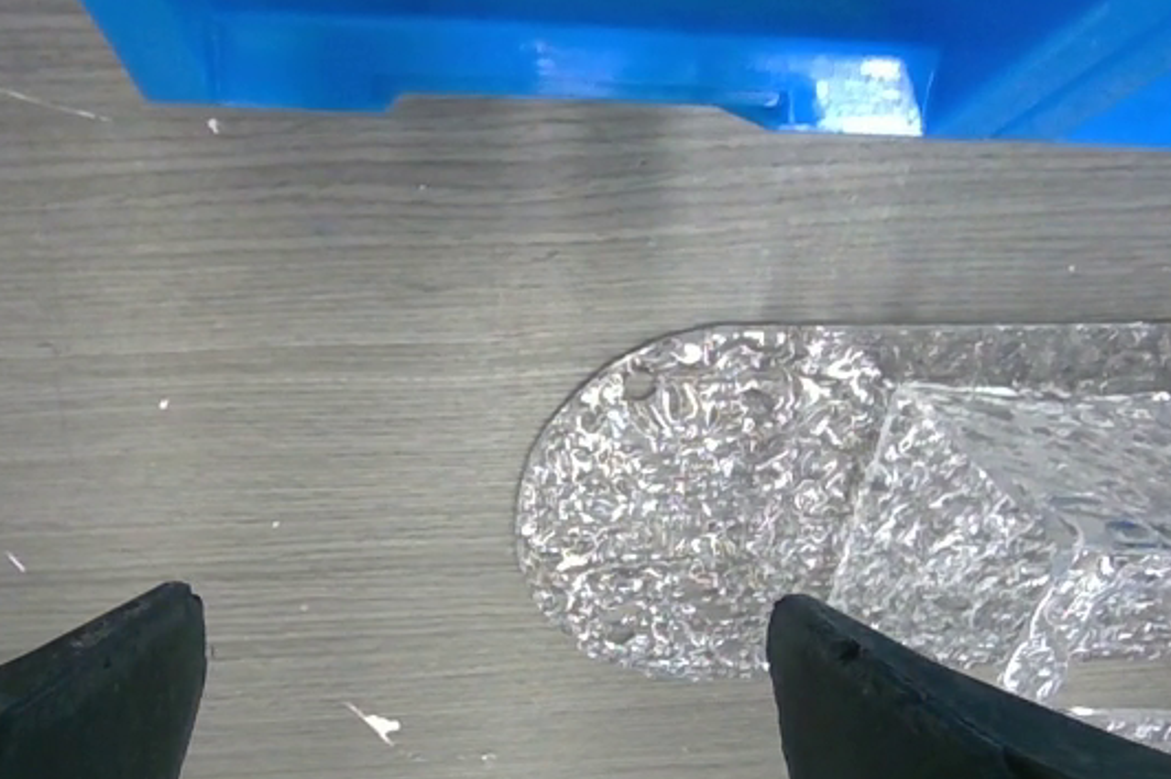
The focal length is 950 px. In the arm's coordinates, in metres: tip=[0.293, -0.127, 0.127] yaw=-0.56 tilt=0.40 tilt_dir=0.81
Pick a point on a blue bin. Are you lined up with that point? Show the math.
Blue bin: pixel (1132, 51)
Where the gripper would land: (453, 362)
Error right in the picture ≈ 0.098 m
Error up in the picture ≈ 0.078 m
Picture right, in the arm's axes = (cos(yaw), sin(yaw)) = (cos(-0.56), sin(-0.56)) = (0.847, -0.531)
Picture up, in the arm's axes = (-sin(yaw), cos(yaw)) = (0.531, 0.847)
Move = error right × picture right + error up × picture up = 0.098 × (0.847, -0.531) + 0.078 × (0.531, 0.847) = (0.124, 0.014) m
Target = tip + move = (0.293, -0.127) + (0.124, 0.014) = (0.417, -0.113) m
Distance to move = √(0.124² + 0.014²) = 0.125 m
Lined up (within 0.02 m)? 0.125 ≥ 0.02, so no
